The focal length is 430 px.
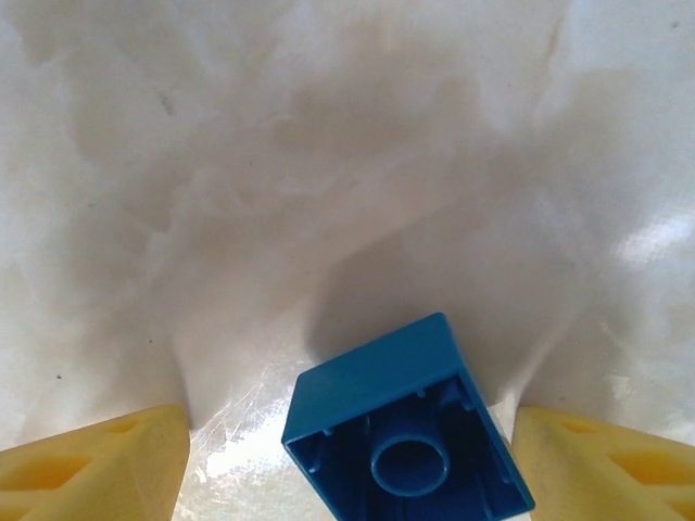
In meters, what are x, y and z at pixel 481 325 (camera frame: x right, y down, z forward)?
(0.027, 0.012, 0.085)

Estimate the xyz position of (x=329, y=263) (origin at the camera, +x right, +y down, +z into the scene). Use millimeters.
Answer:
(-3, 0, 82)

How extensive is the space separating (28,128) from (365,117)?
0.060 meters

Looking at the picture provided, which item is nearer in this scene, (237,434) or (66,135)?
(66,135)

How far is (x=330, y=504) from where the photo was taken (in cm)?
7.3

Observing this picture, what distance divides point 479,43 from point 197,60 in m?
0.046

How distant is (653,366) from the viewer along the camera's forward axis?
0.086 meters

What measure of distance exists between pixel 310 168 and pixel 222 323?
0.037m

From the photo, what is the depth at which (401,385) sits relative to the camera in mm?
66

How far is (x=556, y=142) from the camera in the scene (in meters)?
0.072

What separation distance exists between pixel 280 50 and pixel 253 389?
67mm

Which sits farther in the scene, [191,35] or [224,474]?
[224,474]

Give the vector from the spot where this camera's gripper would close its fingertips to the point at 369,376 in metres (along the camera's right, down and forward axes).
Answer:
(0.003, -0.016, -0.020)

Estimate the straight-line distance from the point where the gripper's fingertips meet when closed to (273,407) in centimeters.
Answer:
1.7

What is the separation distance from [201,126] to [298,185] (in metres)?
0.020

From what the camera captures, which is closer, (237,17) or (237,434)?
(237,17)

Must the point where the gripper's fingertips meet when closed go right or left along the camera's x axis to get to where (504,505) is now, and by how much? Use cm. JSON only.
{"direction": "right", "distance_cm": 2.7}

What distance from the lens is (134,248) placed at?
3.25 inches

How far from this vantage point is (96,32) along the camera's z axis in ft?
0.230

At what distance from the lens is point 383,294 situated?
8.3 cm

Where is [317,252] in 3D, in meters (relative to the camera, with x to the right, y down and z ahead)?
(-0.006, -0.002, 0.081)

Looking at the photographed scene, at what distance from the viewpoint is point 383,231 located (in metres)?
0.079

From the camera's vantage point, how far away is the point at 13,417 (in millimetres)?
98

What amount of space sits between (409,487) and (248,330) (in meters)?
0.042
